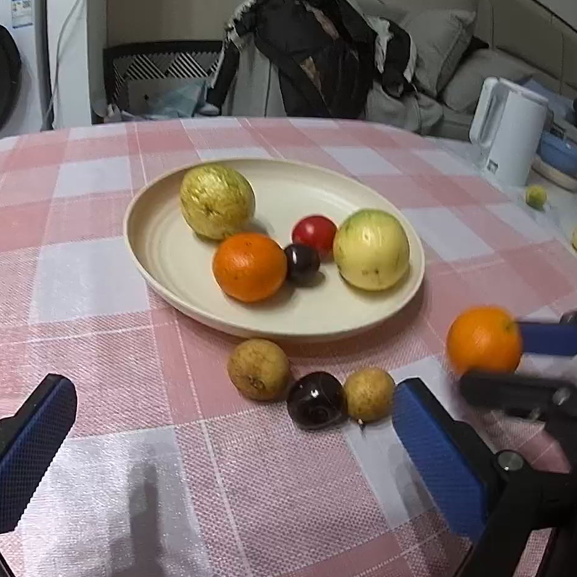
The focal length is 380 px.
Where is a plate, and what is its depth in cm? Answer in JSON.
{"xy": [173, 258], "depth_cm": 23.8}
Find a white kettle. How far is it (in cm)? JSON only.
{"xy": [508, 122], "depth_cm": 60.4}
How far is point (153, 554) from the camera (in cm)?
10.9
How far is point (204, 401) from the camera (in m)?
0.166
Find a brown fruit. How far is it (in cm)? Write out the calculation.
Pixel: (259, 370)
Edges: (227, 370), (290, 370)
Span in pixels = 290 − 227 = 63 px
Actual span ≈ 2.7 cm
Depth = focal length × actual span / span in pixels = 380 × 2.7 / 63 = 16.3 cm
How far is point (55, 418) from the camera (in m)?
0.094
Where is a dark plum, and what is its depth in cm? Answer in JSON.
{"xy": [317, 400], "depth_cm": 14.8}
